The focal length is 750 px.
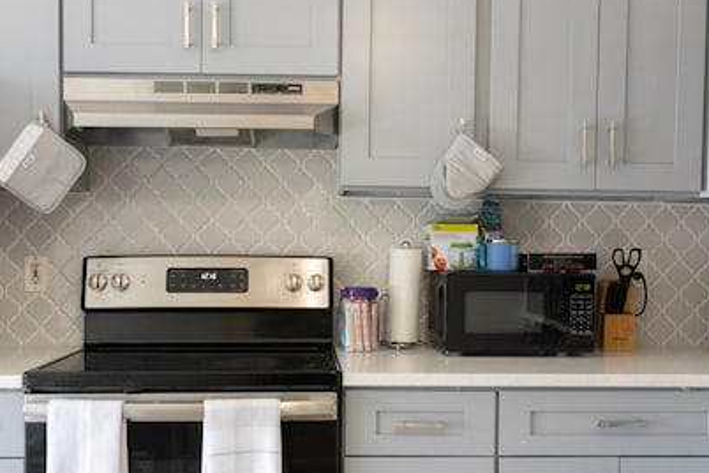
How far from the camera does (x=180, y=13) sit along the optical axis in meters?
2.16

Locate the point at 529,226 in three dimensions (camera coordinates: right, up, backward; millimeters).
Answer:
(583, 30, -2525)

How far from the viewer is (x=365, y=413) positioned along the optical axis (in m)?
1.89

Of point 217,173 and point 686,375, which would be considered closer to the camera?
point 686,375

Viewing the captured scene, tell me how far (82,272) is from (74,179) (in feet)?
1.30

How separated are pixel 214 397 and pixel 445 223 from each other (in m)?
0.97

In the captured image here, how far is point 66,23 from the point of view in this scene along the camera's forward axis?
7.03 ft

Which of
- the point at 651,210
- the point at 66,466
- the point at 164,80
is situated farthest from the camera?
the point at 651,210

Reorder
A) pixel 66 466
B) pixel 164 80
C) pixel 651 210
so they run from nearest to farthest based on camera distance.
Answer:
pixel 66 466 < pixel 164 80 < pixel 651 210

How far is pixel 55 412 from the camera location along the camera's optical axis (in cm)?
176

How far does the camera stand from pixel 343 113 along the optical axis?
7.19 feet

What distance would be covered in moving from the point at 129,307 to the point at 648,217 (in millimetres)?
1721

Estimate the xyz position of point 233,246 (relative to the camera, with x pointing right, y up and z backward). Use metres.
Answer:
(-0.40, -0.03, -2.46)

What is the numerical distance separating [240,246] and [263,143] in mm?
340

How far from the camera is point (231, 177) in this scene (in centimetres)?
247

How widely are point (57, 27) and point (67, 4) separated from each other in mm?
71

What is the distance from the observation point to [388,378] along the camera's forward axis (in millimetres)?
1885

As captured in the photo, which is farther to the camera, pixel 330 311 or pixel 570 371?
pixel 330 311

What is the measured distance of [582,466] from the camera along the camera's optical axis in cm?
191

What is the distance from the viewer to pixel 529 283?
2207 millimetres

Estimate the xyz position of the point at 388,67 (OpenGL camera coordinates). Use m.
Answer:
(0.10, 0.48, -2.20)

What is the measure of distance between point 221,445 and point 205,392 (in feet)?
0.46

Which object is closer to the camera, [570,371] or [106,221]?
[570,371]
